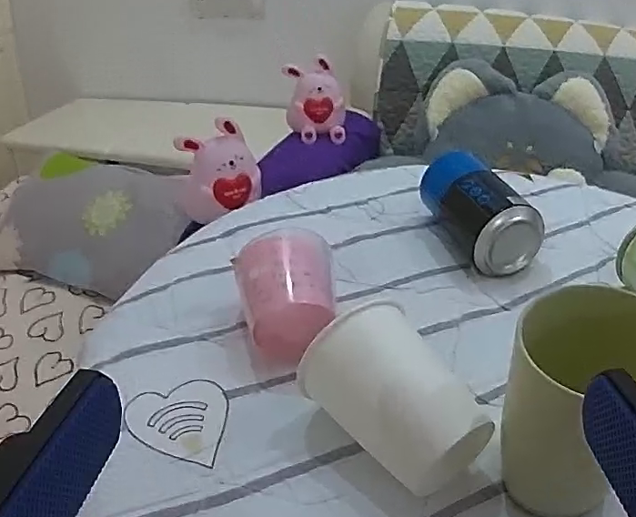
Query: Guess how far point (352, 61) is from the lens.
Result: Looks like 1389 mm.
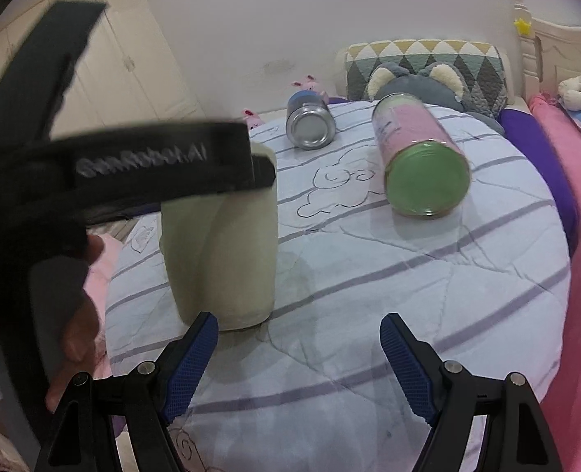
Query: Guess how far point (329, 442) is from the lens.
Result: Looks like 91 mm.
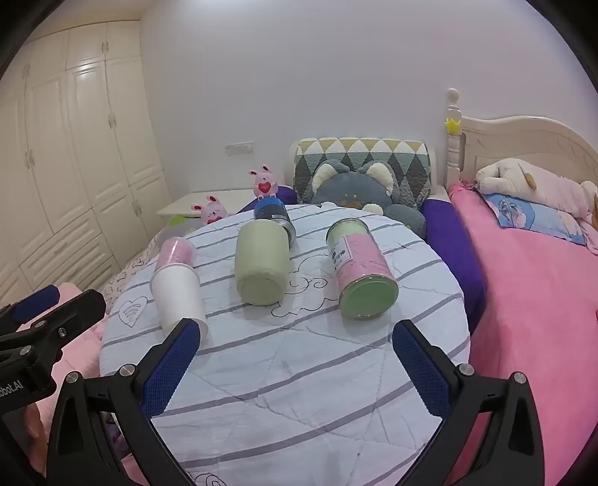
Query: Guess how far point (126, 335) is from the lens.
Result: Looks like 255 mm.
